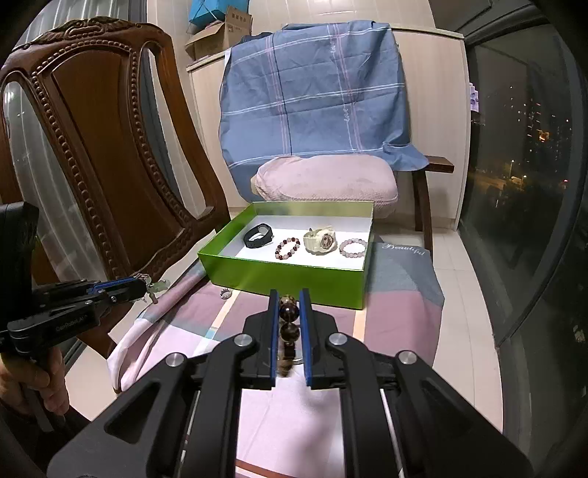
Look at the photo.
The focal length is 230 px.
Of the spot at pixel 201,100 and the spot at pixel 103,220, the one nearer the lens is the spot at pixel 103,220.
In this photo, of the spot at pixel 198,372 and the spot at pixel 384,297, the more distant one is the spot at pixel 384,297.
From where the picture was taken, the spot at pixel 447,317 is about 67.0 cm away.
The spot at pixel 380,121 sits 88.6 cm from the camera.
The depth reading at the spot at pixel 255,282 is 34.8 cm.
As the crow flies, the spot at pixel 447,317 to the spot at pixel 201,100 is 172.7 cm.
